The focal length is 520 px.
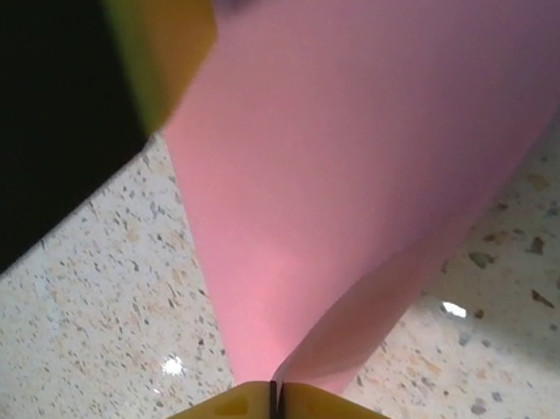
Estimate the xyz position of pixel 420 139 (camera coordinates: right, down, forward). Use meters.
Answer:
(0.025, -0.013, 0.093)

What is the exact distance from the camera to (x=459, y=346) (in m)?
0.10

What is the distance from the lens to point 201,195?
134 millimetres

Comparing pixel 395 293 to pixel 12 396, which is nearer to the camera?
pixel 395 293

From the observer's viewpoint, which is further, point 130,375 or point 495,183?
point 130,375

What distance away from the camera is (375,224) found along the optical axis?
10.4 centimetres

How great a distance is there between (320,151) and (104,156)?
1.87 inches

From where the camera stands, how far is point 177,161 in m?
0.13

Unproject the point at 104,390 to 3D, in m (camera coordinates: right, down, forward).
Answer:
(-0.075, 0.077, 0.215)

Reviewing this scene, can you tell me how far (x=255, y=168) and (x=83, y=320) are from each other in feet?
0.41

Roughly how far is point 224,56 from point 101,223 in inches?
3.24

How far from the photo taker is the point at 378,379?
12.0cm

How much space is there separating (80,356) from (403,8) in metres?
0.20

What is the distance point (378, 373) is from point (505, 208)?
52mm

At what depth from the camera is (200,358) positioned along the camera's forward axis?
0.16m

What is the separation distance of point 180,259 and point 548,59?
4.22 inches

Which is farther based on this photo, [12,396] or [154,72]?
[12,396]

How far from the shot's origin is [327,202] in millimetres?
110

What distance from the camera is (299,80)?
0.10m

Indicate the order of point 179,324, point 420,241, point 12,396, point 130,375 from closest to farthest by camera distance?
point 420,241 < point 179,324 < point 130,375 < point 12,396

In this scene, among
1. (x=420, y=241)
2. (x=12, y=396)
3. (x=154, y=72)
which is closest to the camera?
(x=154, y=72)

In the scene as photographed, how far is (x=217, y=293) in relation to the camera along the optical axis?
0.14 meters

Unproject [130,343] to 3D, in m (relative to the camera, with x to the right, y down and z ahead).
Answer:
(-0.055, 0.049, 0.186)
